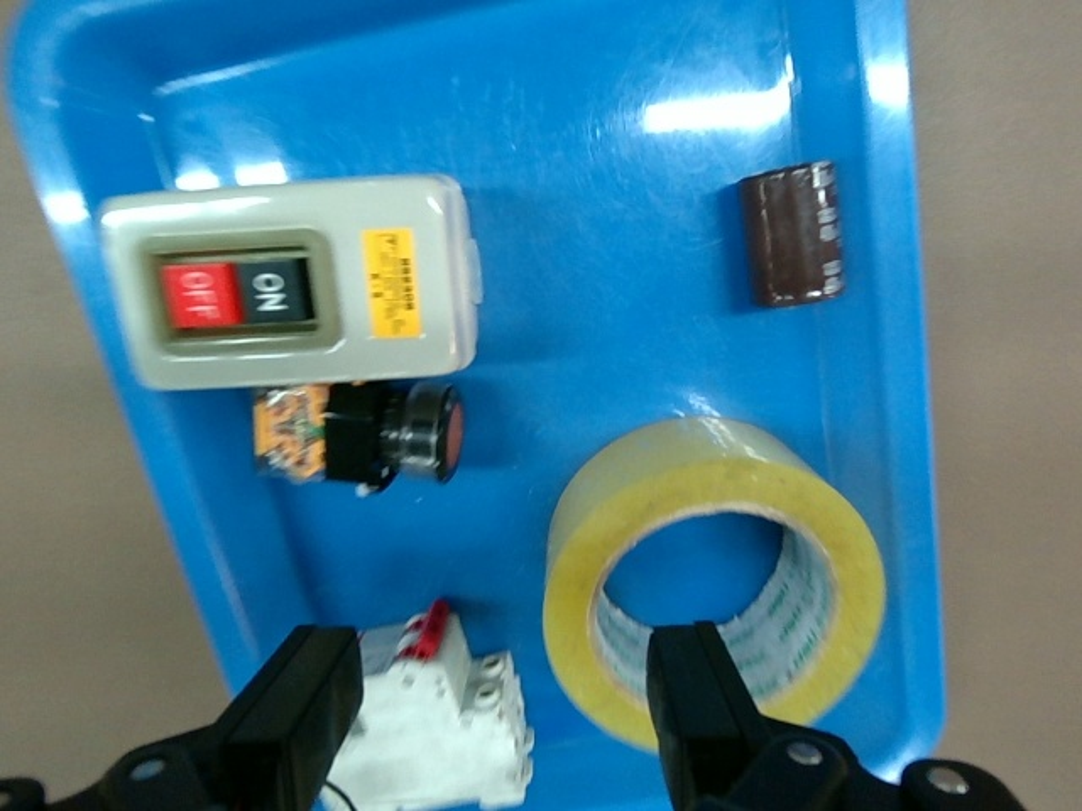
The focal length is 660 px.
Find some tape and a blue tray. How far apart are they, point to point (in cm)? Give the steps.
Tape: pixel (802, 641), depth ≈ 22.9 cm
Blue tray: pixel (599, 125), depth ≈ 21.9 cm
Offset across the image ≈ 19.1 cm
Depth offset = 22.9 - 21.9 = 1.0 cm
Total distance = sqrt(offset across the image^2 + depth offset^2) = sqrt(19.1^2 + 1.0^2) = 19.1 cm
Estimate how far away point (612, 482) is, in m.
0.218
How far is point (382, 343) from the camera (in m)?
0.187
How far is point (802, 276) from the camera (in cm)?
20.6
